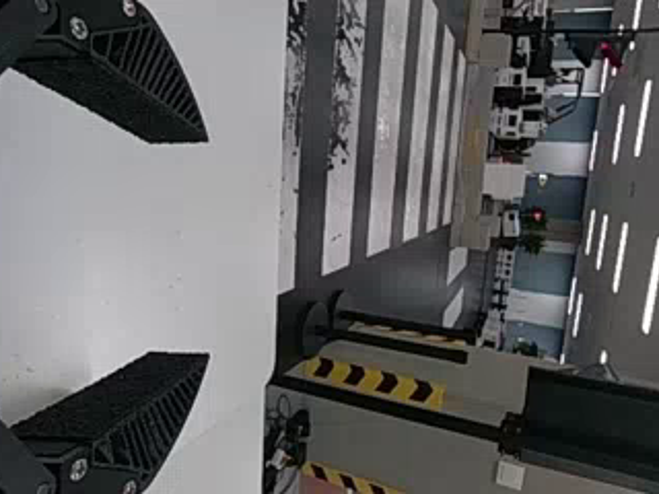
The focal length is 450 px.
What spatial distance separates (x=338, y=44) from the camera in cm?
246.9

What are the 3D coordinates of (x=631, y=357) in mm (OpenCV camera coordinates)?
(4248, 1556, 5957)

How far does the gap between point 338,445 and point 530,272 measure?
41.154 feet

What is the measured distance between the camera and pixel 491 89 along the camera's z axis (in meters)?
7.311

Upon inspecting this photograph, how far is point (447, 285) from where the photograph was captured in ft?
22.694

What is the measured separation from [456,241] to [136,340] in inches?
252.69

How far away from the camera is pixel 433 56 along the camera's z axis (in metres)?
4.336

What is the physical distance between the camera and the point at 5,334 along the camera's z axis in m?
0.363

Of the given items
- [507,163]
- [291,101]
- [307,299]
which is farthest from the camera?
[507,163]

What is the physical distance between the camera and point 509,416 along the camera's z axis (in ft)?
4.834

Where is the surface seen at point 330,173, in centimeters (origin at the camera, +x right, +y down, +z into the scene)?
(1.1, -42.3, 259.0)

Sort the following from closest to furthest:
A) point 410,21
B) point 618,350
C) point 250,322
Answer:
point 250,322 → point 410,21 → point 618,350

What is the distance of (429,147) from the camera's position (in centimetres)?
463.4

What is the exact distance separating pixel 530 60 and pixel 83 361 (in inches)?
392.73

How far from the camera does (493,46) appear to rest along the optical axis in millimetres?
6055

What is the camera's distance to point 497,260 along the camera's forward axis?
13805mm

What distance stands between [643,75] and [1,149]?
379.31 inches

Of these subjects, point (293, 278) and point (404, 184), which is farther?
point (404, 184)

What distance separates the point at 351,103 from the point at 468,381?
69.43 inches

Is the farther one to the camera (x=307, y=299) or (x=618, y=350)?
(x=618, y=350)

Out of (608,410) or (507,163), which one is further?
(507,163)

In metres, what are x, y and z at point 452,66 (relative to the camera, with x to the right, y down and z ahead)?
(1.437, -2.112, 5.114)

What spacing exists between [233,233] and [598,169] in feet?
42.304
